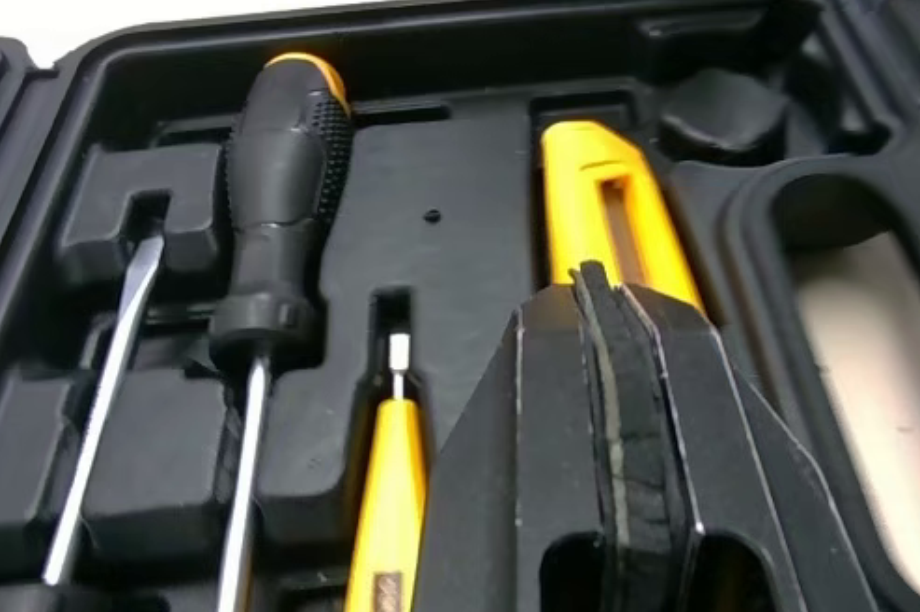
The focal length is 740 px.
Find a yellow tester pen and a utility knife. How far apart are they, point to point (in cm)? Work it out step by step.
Yellow tester pen: pixel (377, 584), depth ≈ 10.6 cm
Utility knife: pixel (605, 217), depth ≈ 14.2 cm
Difference across the image ≈ 6.9 cm
Depth difference = 14.2 - 10.6 = 3.6 cm
Distance = √(difference across the image² + depth difference²) = √(6.9² + 3.6²) = 7.8 cm
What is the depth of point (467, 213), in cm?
15.3
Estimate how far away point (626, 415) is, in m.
0.065
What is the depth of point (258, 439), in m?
0.125
